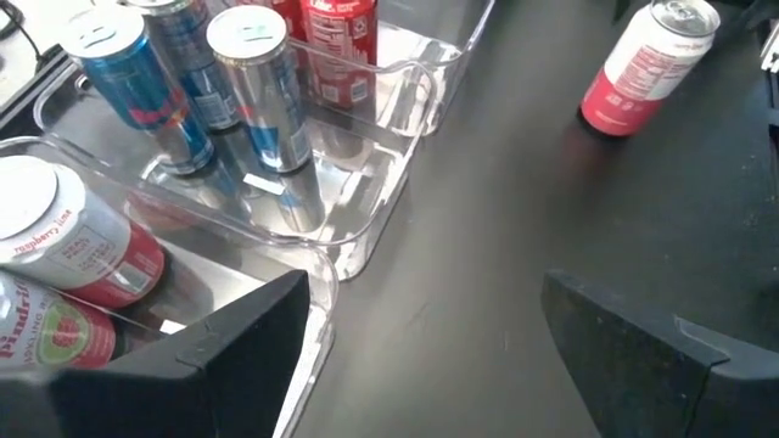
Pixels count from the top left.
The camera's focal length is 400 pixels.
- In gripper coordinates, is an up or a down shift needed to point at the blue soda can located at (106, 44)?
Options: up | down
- up
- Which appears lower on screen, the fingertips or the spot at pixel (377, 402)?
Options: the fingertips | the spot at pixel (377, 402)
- the spot at pixel (377, 402)
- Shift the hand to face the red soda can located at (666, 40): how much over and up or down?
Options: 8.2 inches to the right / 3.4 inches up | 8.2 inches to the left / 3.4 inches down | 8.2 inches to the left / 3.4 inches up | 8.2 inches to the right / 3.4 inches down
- 8.2 inches to the right / 3.4 inches up
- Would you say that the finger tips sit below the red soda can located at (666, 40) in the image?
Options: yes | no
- yes
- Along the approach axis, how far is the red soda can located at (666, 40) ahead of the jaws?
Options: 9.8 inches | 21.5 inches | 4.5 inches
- 9.8 inches
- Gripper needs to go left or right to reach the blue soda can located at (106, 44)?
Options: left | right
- left
